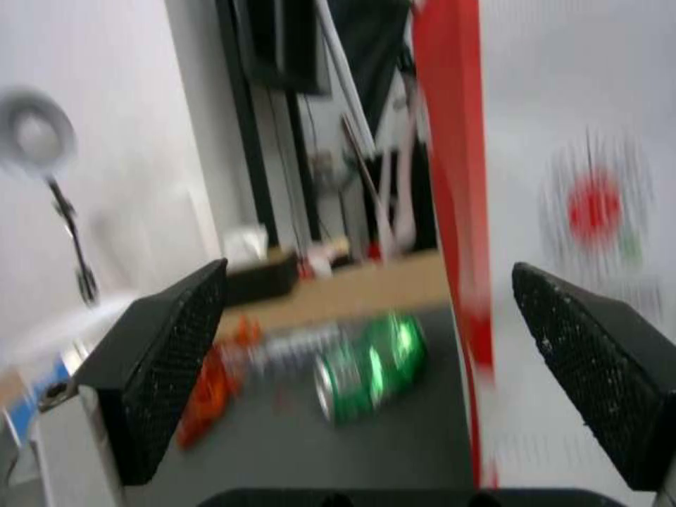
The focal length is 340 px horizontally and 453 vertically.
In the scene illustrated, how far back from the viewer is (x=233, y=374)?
53.3 cm

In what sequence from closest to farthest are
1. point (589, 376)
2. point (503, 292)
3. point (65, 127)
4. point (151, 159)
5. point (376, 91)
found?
point (589, 376)
point (503, 292)
point (65, 127)
point (151, 159)
point (376, 91)

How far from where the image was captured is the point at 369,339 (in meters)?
0.44

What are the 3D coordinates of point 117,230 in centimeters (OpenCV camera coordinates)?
(-62.4, -4.5, 95.5)

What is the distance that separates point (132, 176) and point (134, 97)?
0.15m

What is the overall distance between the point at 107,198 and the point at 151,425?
1.06m

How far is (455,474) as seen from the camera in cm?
31.1

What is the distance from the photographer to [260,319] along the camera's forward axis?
74.5cm

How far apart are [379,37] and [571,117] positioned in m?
1.30

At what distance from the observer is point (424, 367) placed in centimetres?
44.9

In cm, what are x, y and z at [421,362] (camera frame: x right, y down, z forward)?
(10.6, 10.7, 44.0)

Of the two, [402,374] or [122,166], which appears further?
[122,166]

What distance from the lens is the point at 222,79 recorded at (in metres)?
1.02

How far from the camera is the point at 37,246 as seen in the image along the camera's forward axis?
3.302ft

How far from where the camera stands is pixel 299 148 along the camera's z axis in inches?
56.63

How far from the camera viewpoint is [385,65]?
1.31 meters

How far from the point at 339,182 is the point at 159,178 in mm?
1180

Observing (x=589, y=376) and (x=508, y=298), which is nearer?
(x=589, y=376)

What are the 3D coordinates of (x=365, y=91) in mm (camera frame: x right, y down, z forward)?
(98, -454, 1287)

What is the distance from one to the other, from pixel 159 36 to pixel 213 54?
0.607 feet

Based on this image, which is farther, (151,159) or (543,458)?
(151,159)

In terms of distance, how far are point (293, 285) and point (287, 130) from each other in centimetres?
70.0

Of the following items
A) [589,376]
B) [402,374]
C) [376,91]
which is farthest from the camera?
[376,91]
